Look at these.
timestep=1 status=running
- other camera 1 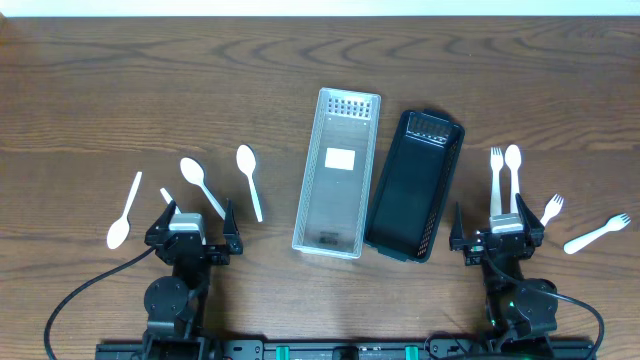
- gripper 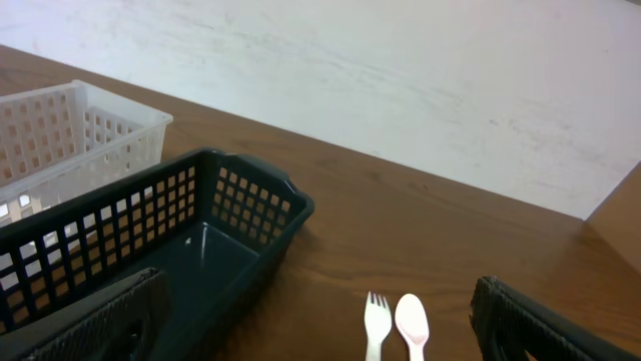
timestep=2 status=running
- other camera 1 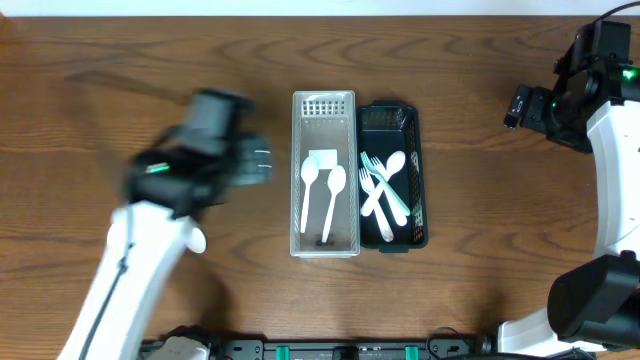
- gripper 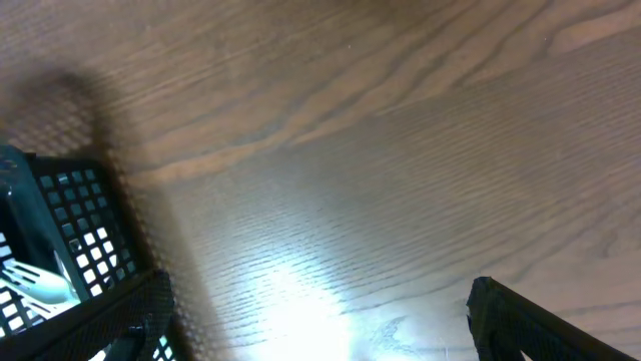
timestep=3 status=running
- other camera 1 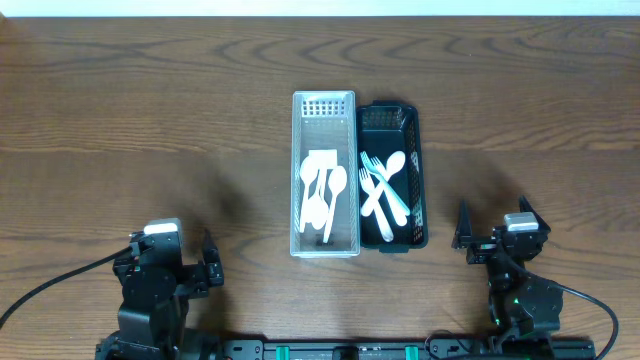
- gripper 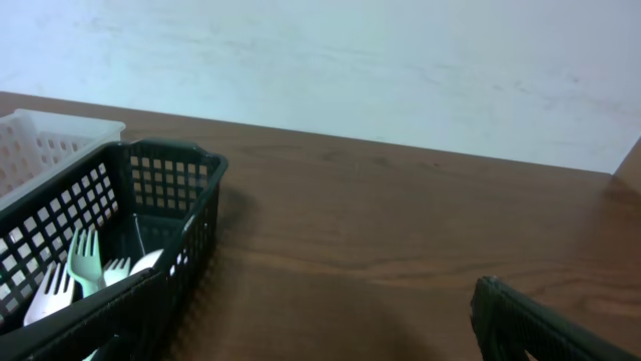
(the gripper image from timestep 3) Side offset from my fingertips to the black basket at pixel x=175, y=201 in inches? 6.1 left
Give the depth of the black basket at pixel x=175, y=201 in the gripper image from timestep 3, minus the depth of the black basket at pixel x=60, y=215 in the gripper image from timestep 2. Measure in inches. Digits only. 4.8
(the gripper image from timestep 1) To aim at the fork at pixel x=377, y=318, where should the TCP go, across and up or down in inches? 2.2 right / 6.9 down
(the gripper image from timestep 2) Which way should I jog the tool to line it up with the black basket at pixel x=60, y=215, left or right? left
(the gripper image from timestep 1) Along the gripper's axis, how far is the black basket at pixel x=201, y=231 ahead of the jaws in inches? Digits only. 8.3
